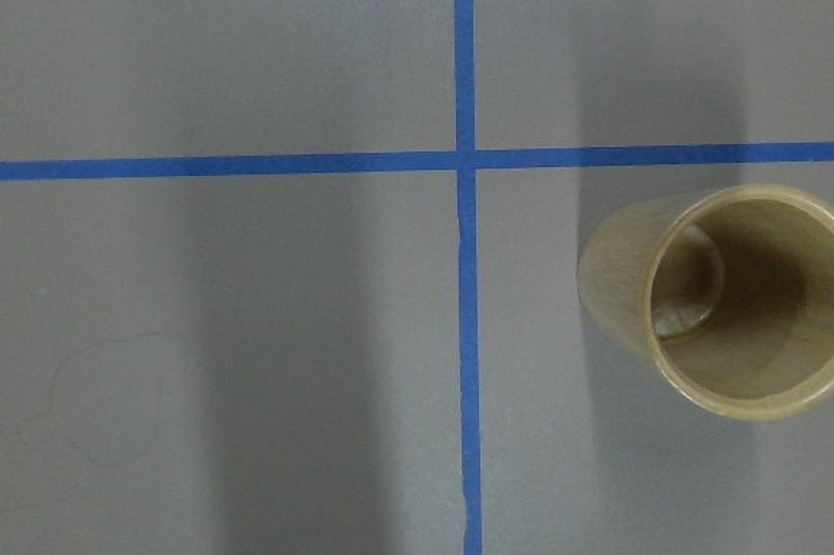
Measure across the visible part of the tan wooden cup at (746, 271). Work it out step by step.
Physical span: about 8.2 cm
Edge pixels: (663, 376), (808, 194)
Apparent span = sqrt((808 - 663)^2 + (376 - 194)^2) = 233 px
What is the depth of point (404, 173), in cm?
35.1
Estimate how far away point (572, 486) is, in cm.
36.0
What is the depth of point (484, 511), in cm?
36.1
